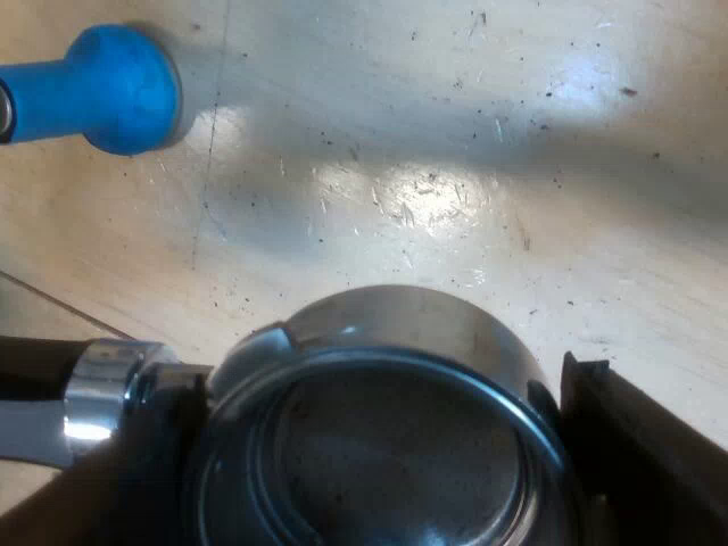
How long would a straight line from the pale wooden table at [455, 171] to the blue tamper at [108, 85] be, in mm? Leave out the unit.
128
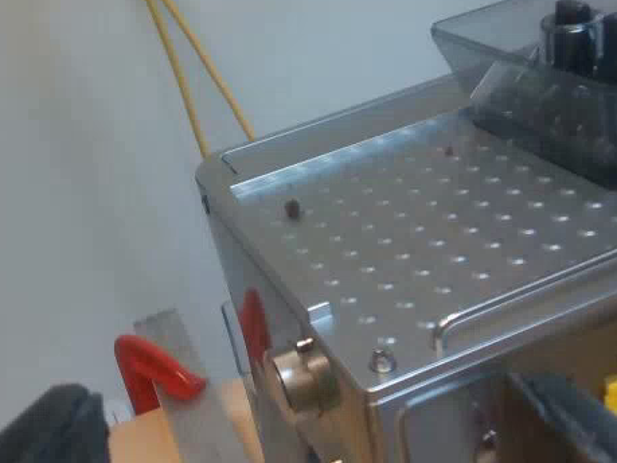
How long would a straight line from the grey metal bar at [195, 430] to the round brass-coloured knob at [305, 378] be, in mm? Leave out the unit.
398
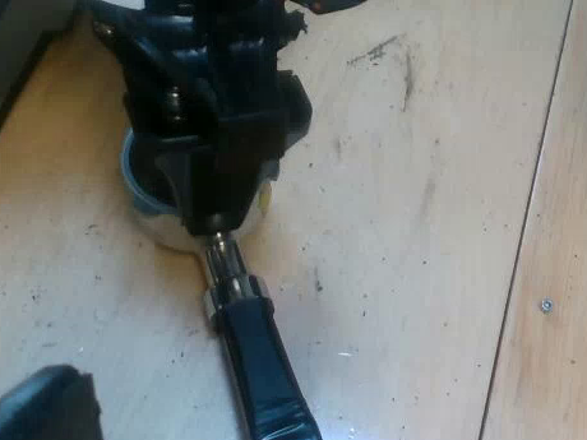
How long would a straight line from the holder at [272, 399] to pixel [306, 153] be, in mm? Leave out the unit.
125
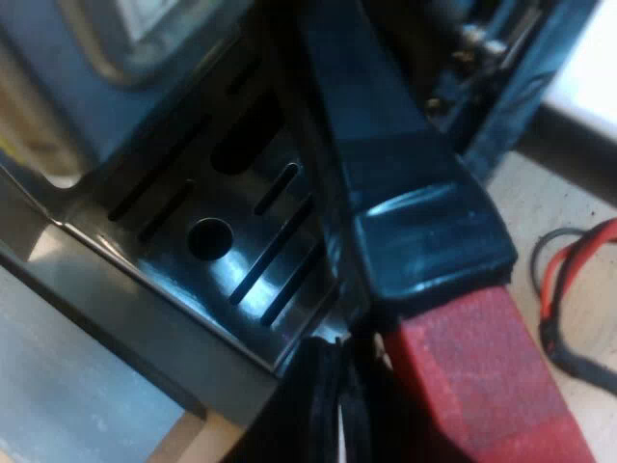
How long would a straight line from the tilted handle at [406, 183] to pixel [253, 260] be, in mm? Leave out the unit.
153
